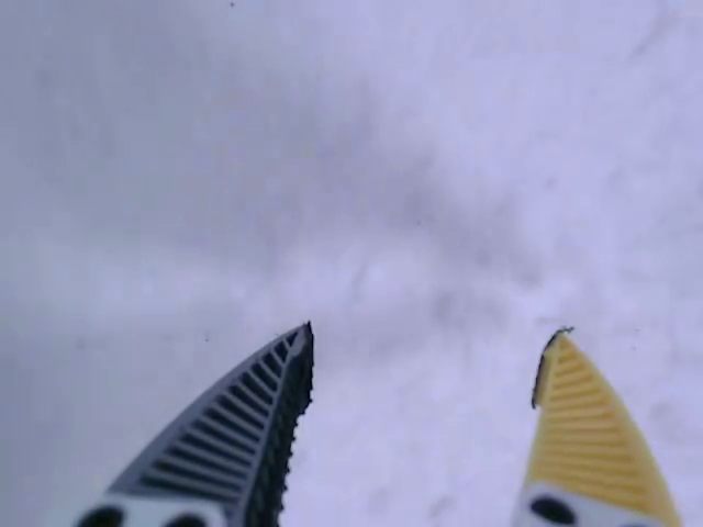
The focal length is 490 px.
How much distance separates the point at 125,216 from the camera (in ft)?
0.468

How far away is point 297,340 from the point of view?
0.120m

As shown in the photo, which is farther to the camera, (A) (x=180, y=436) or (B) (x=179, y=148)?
(B) (x=179, y=148)

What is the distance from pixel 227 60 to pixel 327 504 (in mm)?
138

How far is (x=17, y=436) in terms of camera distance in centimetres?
14.8

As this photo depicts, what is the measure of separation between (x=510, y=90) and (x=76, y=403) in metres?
0.158

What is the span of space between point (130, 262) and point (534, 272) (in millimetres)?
121

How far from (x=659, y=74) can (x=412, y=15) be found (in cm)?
7.6

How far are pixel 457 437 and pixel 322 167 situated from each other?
95 mm

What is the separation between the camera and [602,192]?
0.498 ft

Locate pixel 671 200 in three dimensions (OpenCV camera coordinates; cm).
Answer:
(9.9, -2.0, 15.4)

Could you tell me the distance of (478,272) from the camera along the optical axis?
0.501 feet

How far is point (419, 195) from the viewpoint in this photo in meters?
0.148

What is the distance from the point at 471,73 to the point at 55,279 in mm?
134

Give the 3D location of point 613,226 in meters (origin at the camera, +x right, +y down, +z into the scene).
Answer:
(0.081, -0.012, 0.154)

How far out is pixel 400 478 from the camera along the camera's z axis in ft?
0.524

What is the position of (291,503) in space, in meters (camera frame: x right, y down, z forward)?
(-0.019, 0.076, 0.158)

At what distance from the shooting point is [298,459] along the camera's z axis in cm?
15.6

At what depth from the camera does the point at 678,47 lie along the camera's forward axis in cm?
14.7

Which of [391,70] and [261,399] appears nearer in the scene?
[261,399]
